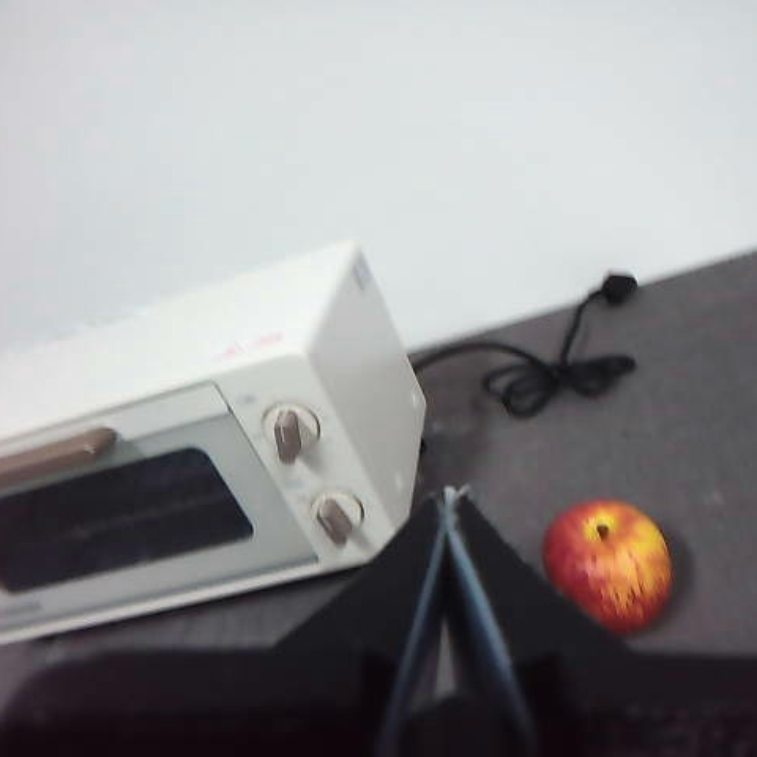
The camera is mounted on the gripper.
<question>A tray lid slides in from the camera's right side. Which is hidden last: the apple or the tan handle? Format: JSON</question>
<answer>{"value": "the tan handle"}</answer>
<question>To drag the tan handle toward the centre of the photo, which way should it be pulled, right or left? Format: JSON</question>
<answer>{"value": "right"}</answer>
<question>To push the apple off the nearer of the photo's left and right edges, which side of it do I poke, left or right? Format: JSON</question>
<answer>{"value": "left"}</answer>
